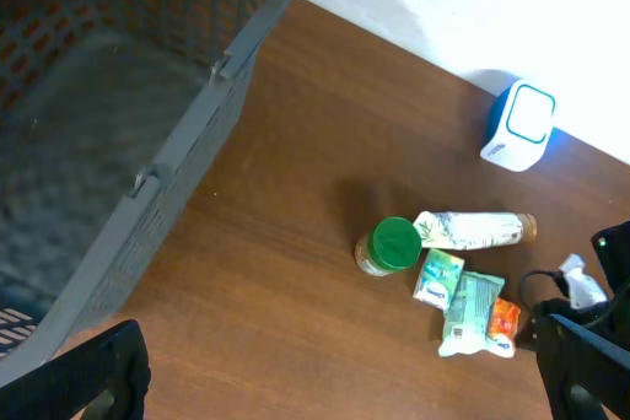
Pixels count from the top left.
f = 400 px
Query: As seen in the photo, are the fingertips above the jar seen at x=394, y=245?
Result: No.
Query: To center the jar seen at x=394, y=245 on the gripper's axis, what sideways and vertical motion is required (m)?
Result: You'd move 0.061 m right and 0.201 m down.
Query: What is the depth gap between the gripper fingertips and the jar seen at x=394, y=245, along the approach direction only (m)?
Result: 0.358 m along the approach axis.
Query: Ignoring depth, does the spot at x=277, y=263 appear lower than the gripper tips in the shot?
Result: No.
